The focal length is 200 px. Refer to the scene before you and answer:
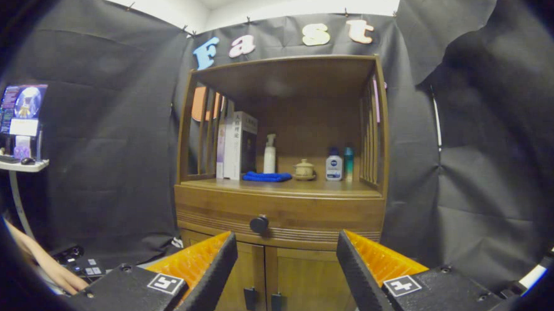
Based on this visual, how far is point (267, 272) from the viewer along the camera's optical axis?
439mm

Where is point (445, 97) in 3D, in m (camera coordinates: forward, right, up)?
(0.727, 0.870, 0.350)

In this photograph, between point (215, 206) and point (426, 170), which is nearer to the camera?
point (215, 206)

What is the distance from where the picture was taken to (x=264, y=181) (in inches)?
26.38

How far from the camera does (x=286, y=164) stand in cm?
82.9

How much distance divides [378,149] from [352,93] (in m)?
0.319

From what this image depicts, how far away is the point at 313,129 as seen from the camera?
814 millimetres

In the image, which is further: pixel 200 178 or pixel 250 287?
pixel 200 178

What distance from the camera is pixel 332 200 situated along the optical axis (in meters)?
0.407

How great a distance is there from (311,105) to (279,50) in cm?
73.9

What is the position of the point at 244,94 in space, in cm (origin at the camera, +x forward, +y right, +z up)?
(77.8, -13.7, 28.4)

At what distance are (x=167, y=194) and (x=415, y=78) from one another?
1.906m

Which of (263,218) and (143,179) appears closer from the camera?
(263,218)

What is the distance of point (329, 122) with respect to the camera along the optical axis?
2.624 feet

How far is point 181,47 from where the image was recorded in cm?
142.0

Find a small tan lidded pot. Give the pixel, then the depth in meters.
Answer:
(304, 169), 0.739 meters

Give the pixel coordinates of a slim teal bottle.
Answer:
[348,161]

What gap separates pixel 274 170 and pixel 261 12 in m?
1.693

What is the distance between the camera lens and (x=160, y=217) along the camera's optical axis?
1260mm

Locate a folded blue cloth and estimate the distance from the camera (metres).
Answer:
[267, 176], 0.680 metres

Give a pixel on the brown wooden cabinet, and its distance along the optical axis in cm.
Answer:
(281,227), 43.0 cm
